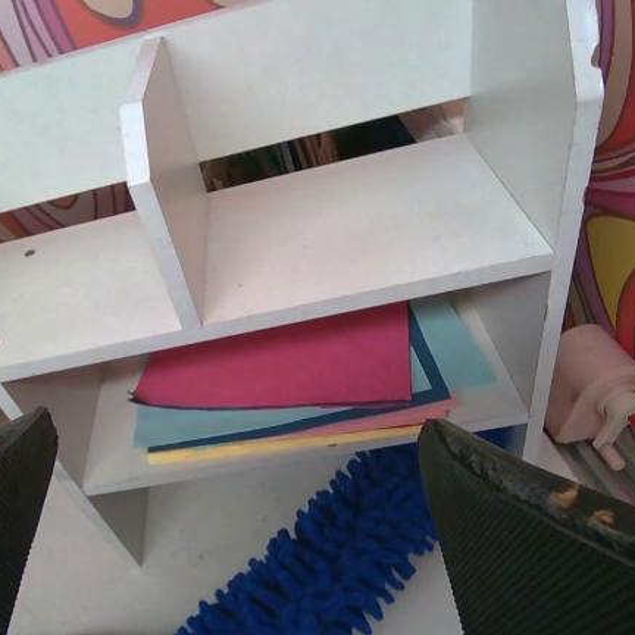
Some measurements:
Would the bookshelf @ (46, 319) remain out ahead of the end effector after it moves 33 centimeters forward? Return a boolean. False
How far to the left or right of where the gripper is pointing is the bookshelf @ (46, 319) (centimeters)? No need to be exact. 12 centimeters left, roughly.
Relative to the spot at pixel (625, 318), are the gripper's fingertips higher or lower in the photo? The gripper's fingertips are lower in the photo.
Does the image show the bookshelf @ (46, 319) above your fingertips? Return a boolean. True.
